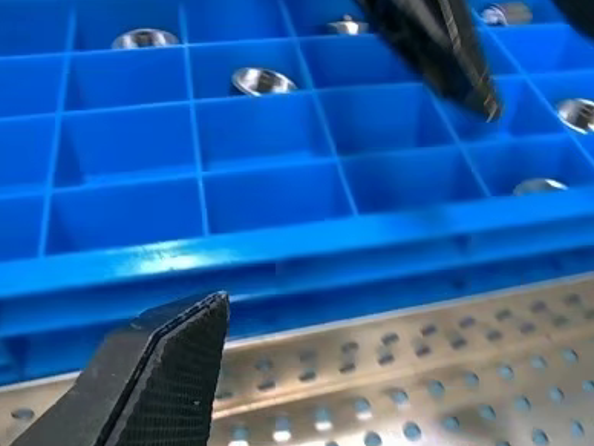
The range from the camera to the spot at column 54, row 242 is 230 millimeters.
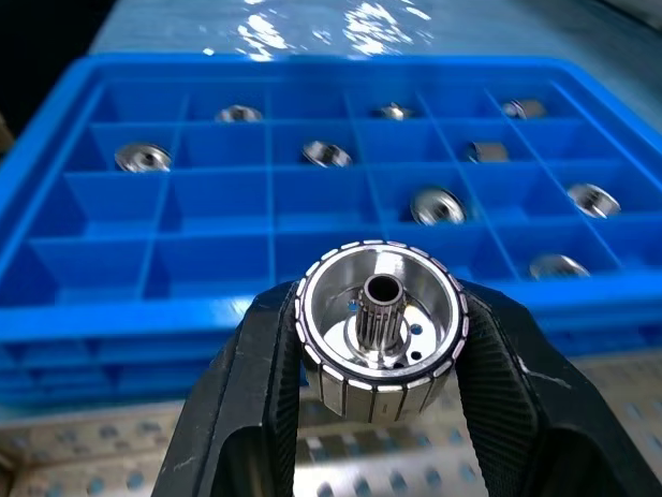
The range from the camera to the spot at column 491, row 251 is 215 millimeters.
